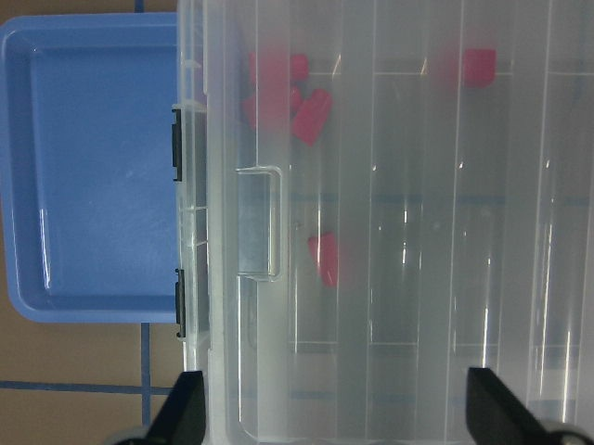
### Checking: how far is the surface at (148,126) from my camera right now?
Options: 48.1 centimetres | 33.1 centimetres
48.1 centimetres

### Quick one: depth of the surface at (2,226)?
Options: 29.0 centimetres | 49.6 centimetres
49.6 centimetres

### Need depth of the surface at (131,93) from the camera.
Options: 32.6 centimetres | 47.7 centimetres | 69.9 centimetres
47.7 centimetres

